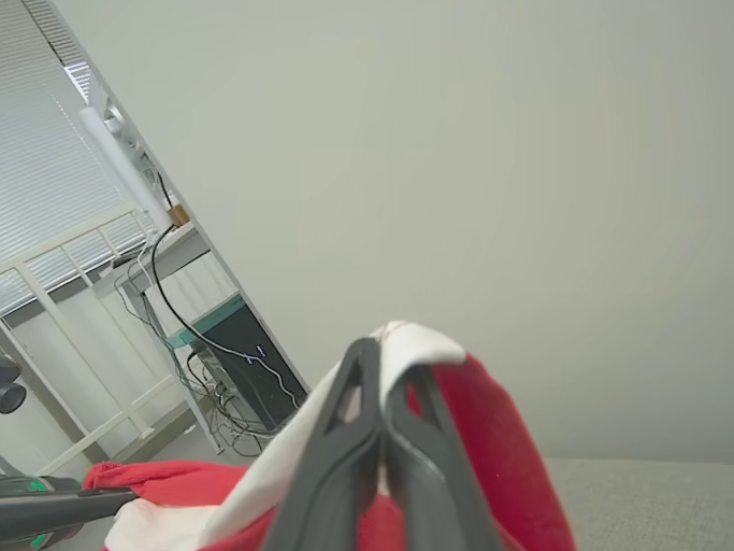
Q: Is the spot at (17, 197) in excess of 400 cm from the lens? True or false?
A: false
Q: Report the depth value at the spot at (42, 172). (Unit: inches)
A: 86.7 in
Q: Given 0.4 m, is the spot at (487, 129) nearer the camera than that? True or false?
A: false
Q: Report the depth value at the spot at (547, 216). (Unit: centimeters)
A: 63.0 cm
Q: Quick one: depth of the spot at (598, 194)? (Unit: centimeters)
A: 58.0 cm
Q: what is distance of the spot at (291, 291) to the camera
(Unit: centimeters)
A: 100.7 cm
